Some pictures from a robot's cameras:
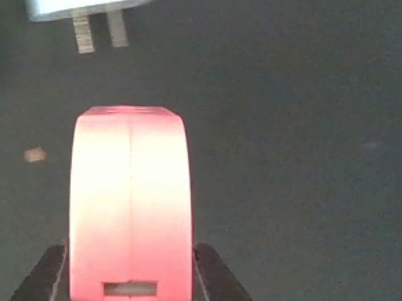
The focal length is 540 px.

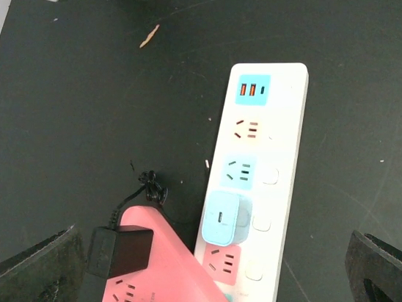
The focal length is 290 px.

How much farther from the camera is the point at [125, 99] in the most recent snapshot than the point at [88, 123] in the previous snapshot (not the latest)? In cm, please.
31.4 cm.
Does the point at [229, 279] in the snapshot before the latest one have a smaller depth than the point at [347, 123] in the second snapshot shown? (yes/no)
Yes.
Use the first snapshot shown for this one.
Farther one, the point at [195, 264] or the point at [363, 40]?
The point at [363, 40].
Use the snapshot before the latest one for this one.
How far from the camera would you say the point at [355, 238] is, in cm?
26.0 cm.
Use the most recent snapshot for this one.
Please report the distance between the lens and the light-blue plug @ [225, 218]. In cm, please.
22.3 cm.
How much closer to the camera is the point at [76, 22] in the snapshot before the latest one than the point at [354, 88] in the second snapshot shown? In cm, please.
8.1 cm.
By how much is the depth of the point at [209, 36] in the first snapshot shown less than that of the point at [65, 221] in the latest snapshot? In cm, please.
15.9 cm.
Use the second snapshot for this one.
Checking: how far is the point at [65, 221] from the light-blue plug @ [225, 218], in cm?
25.3 cm.
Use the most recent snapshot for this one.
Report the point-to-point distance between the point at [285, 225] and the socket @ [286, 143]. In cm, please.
7.3 cm.
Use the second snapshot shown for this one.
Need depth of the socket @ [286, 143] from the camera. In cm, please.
26.1 cm.
